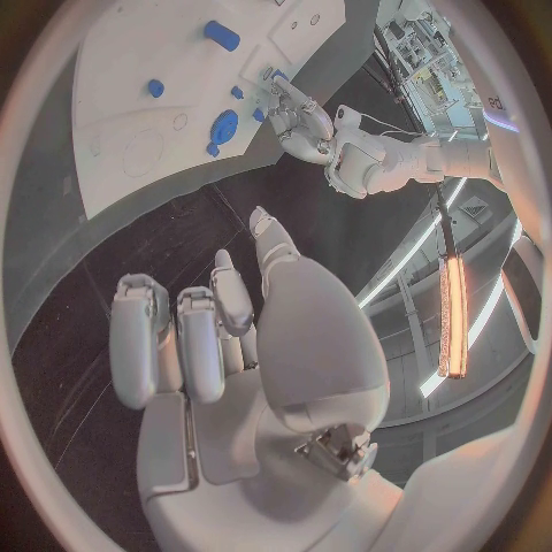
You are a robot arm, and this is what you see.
farther from camera (the spot at pixel (181, 204) vs the spot at pixel (161, 192)):
The spot at pixel (181, 204)
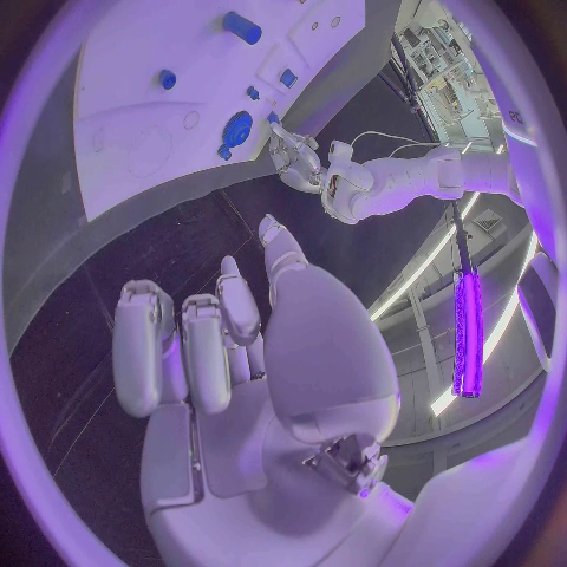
farther from camera (the spot at pixel (149, 272) vs the spot at pixel (418, 310)):
The spot at pixel (418, 310)
